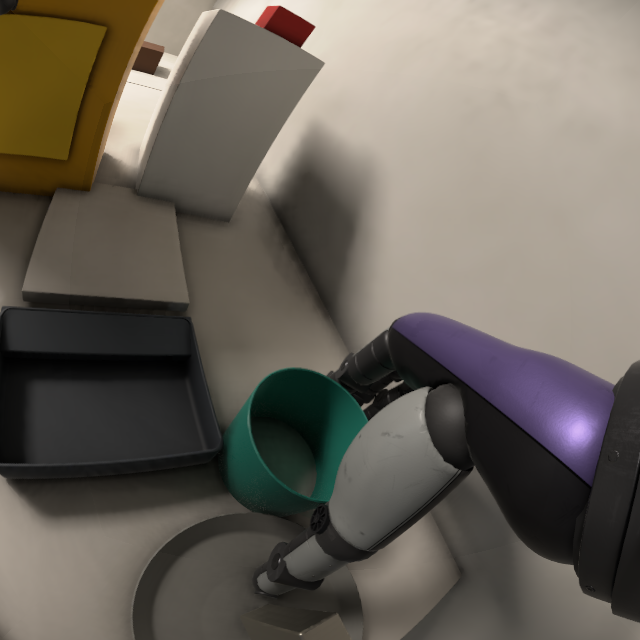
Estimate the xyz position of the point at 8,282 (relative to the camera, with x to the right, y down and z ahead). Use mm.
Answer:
(-305, -37, 205)

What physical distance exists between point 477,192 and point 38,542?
50.2cm

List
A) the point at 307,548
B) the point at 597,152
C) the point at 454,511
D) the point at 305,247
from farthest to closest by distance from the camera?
the point at 305,247
the point at 454,511
the point at 597,152
the point at 307,548

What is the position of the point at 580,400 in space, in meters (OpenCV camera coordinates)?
(0.076, 0.024, 0.070)

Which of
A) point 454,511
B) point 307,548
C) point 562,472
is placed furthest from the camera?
point 454,511

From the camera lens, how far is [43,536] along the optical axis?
0.119 m

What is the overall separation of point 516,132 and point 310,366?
369mm

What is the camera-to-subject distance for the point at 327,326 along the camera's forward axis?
1.496 ft

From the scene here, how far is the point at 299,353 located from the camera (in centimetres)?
38.7

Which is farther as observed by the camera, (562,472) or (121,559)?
(121,559)

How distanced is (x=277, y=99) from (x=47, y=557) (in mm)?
524

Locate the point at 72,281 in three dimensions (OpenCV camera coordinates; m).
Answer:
(-0.239, -0.037, 0.243)

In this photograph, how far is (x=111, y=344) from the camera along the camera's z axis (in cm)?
22.5

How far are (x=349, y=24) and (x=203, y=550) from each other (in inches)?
33.65

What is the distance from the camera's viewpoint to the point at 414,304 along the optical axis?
36.9cm

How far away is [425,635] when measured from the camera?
11.28 inches

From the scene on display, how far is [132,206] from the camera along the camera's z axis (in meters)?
0.359

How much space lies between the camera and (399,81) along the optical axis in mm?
383

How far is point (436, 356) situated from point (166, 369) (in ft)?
0.764

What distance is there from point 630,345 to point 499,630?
0.369m

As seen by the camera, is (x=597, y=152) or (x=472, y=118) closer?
(x=597, y=152)

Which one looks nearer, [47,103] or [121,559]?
[121,559]

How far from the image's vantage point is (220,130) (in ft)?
1.177
